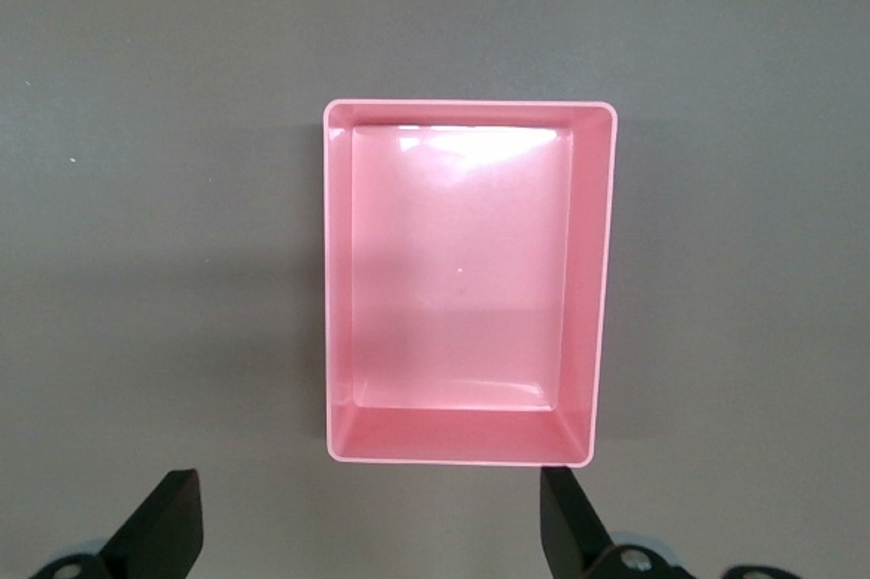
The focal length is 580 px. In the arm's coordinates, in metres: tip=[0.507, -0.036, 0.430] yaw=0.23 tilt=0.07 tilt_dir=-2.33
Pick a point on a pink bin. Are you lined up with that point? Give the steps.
Pink bin: at (469, 207)
Going straight down, the gripper lands at: (417, 261)
Gap right in the picture ~ 0.053 m
Gap up in the picture ~ 0.055 m
Picture right, in the arm's axes = (cos(yaw), sin(yaw)) = (cos(0.23), sin(0.23)) = (0.974, 0.228)
Picture up, in the arm's axes = (-sin(yaw), cos(yaw)) = (-0.228, 0.974)
Move = gap right * picture right + gap up * picture up = 0.053 * (0.974, 0.228) + 0.055 * (-0.228, 0.974) = (0.039, 0.066) m
New position = tip + move = (0.507, -0.036) + (0.039, 0.066) = (0.546, 0.030) m
Length of the move = sqrt(0.039**2 + 0.066**2) = 0.077 m
Lined up (within 0.02 m)? 0.077 >= 0.02, so no
